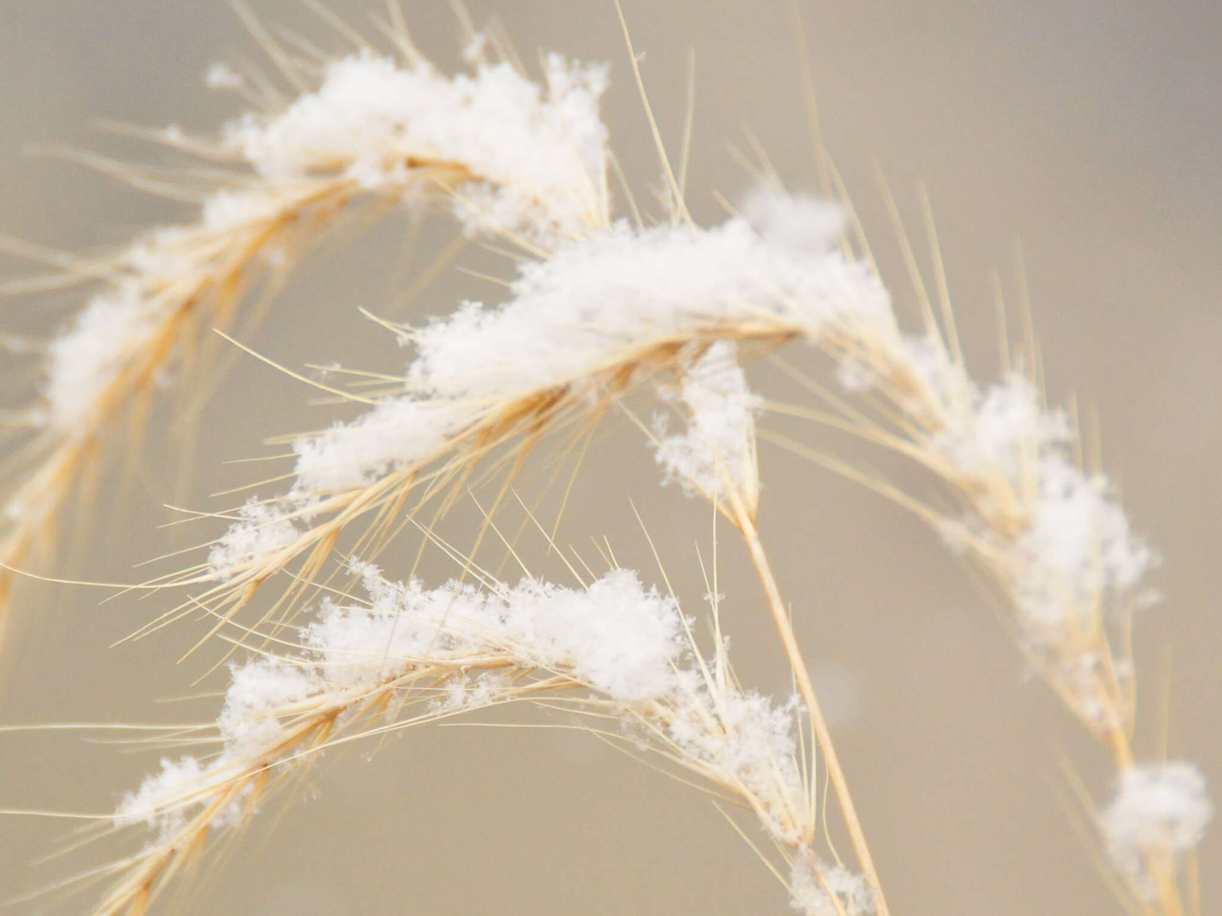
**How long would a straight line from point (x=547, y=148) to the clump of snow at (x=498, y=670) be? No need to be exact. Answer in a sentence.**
I get 6 centimeters.

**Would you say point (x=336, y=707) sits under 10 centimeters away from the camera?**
No

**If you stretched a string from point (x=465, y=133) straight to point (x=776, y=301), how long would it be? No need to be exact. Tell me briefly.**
Straight line: 5 centimeters.

